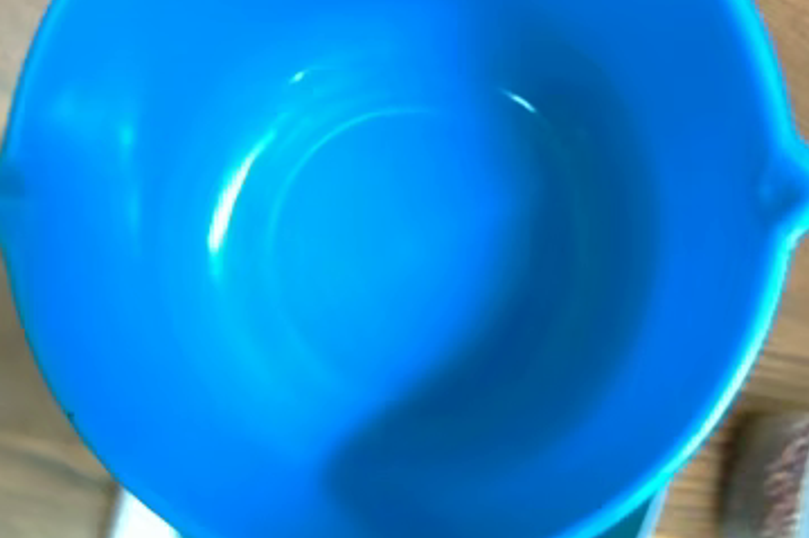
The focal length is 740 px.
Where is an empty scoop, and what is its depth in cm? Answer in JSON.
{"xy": [386, 262], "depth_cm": 12.1}
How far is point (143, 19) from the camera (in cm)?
8.6
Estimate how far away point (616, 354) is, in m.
0.109
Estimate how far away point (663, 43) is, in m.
0.088
